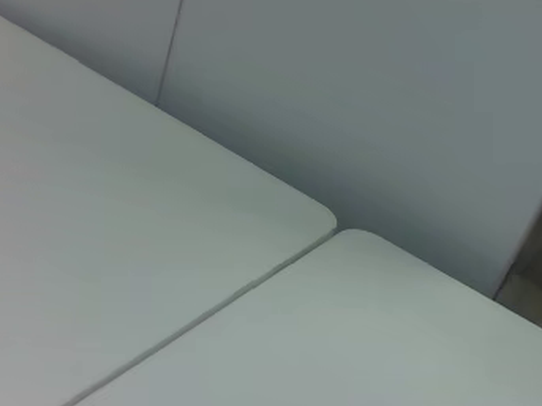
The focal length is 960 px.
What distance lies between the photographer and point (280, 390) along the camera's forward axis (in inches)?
24.80

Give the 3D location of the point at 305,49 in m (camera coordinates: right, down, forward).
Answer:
(0.031, -0.136, 0.859)

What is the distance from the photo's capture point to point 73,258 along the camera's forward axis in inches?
27.06

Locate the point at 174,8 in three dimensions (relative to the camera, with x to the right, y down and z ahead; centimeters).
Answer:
(-9.0, -18.1, 90.4)

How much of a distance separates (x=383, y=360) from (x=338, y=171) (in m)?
0.24

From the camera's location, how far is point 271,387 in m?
0.63

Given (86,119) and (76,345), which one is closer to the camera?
(76,345)

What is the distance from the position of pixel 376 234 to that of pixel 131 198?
0.802ft

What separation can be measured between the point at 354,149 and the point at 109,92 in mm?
245

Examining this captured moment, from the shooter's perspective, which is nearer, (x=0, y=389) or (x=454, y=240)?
(x=0, y=389)

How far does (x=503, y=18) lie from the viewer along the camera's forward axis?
0.78m

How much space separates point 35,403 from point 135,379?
0.221 feet

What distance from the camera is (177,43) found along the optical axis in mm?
915

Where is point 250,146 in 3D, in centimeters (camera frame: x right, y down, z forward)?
(-2.0, -5.4, 92.0)

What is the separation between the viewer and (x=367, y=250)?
81.8 cm

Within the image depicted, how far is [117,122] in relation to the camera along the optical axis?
88.5cm

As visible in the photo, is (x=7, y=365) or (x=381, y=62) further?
(x=381, y=62)

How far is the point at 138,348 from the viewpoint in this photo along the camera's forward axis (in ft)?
2.04

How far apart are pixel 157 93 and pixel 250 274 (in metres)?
0.28

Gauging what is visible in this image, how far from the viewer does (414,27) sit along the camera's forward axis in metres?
0.81

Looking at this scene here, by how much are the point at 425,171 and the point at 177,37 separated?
265 mm
